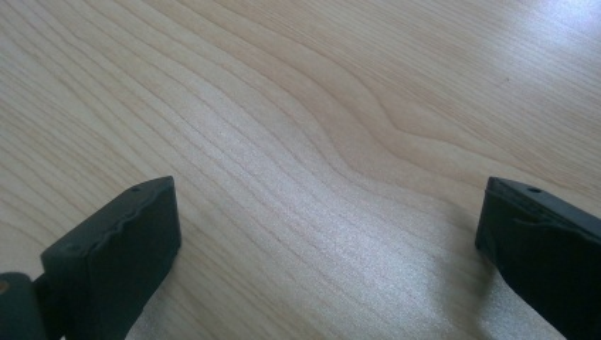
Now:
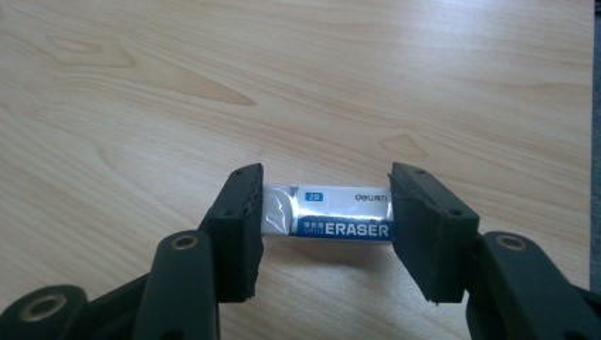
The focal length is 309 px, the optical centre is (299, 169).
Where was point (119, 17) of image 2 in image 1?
out of view
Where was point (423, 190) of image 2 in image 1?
on the gripper
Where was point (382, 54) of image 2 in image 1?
out of view
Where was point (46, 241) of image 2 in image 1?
[448, 20]
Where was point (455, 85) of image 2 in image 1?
out of view
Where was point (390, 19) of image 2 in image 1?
out of view
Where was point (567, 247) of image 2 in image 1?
out of view
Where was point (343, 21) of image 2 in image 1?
out of view
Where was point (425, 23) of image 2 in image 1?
out of view
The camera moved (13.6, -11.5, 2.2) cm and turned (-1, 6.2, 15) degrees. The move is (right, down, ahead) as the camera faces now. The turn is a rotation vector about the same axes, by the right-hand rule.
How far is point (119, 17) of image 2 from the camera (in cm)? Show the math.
Match in image 1: out of view, so can't triangulate
Estimated depth ≈ 18.1 cm
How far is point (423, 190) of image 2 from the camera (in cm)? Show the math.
Match in image 1: it moves with the camera, so can't triangulate
Estimated depth ≈ 7.8 cm
